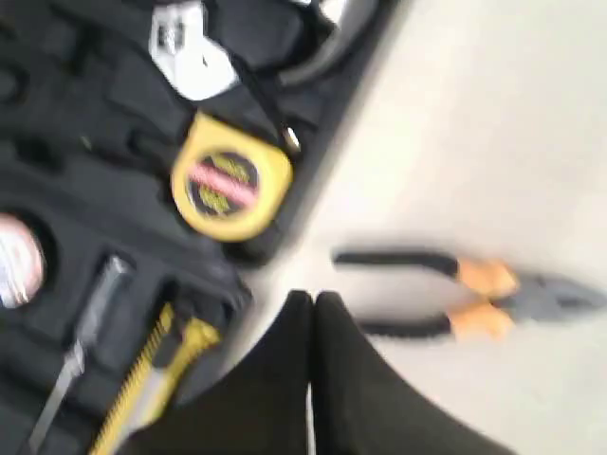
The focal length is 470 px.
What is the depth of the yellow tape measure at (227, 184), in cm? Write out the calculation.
Real span ≈ 6.1 cm
Opposite edges: (175, 161), (278, 208)
Span in the image = √((278 − 175)² + (208 − 161)²) = 113 px
Depth = focal length × real span ÷ span in the image = 470 × 6.1 ÷ 113 = 25.4 cm
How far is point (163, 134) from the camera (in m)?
0.27
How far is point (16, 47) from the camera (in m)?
0.27
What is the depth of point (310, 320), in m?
0.10
